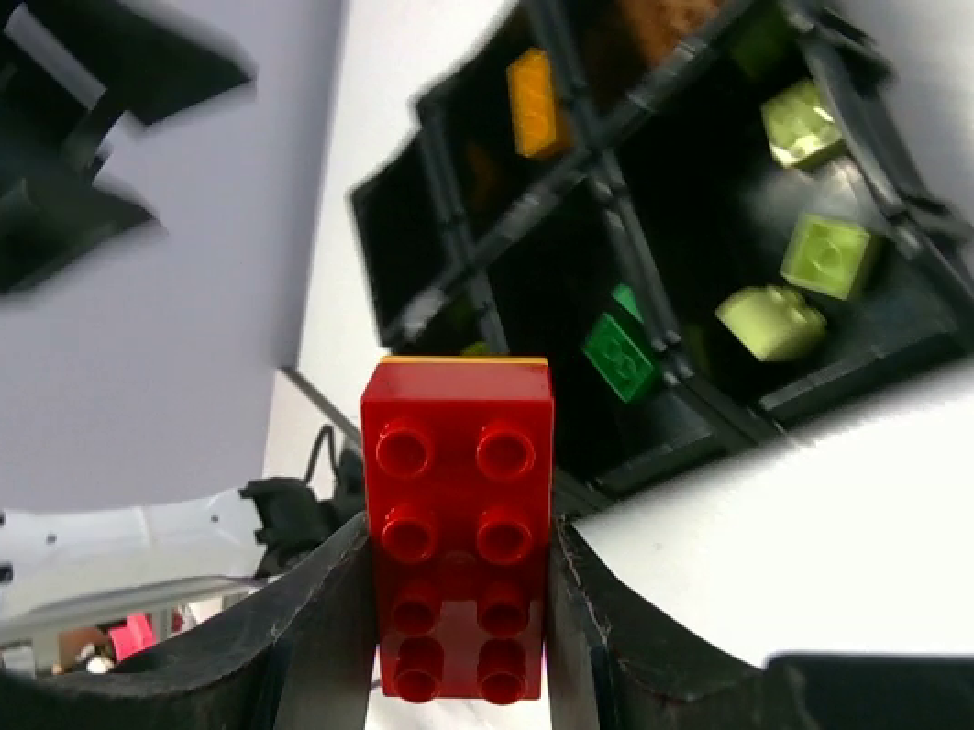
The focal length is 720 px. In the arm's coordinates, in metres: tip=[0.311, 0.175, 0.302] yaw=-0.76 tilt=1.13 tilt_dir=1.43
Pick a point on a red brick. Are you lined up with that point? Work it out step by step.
Red brick: at (459, 553)
Spot straight below the gripper: (969, 457)
Offset right in the picture ≈ 0.012 m, ignoring height (the point only appears left of the landing spot because of the viewpoint)
Offset up in the picture ≈ -0.002 m
Picture right, in the arm's axes = (cos(yaw), sin(yaw)) = (cos(-0.76), sin(-0.76)) = (0.725, -0.689)
Picture up, in the arm's axes = (-sin(yaw), cos(yaw)) = (0.689, 0.725)
Move = offset right · picture right + offset up · picture up = 0.012 · (0.725, -0.689) + (-0.002) · (0.689, 0.725) = (0.007, -0.010) m
Target = tip + move = (0.311, 0.175) + (0.007, -0.010) = (0.318, 0.165) m
Length of the move = √(0.007² + (-0.010)²) = 0.012 m
Lined up (within 0.02 m)? 0.012 < 0.02, so yes
